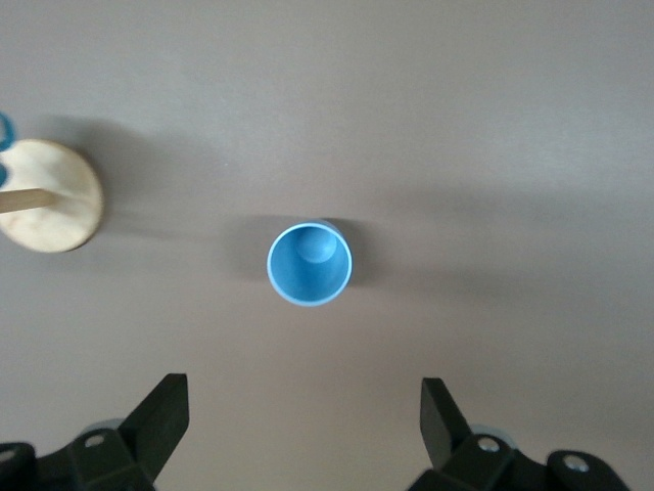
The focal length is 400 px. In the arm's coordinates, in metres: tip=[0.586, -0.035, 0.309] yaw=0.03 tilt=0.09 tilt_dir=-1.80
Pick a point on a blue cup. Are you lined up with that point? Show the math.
Blue cup: at (310, 256)
Going straight down, the gripper lands at: (327, 256)
Gap right in the image: about -0.020 m
Gap up in the image: about 0.000 m
Image right, in the arm's axes = (cos(yaw), sin(yaw)) = (cos(0.03), sin(0.03)) = (1.000, 0.030)
Image up, in the arm's axes = (-sin(yaw), cos(yaw)) = (-0.030, 1.000)
Move = gap right * image right + gap up * image up = -0.020 * (1.000, 0.030) + 0.000 * (-0.030, 1.000) = (-0.020, -0.001) m
Goal = tip + move = (0.586, -0.035) + (-0.020, -0.001) = (0.566, -0.036) m
Length of the move = sqrt((-0.020)^2 + (-0.001)^2) = 0.02002 m
Lined up (within 0.02 m)? 0.02002 >= 0.02, so no
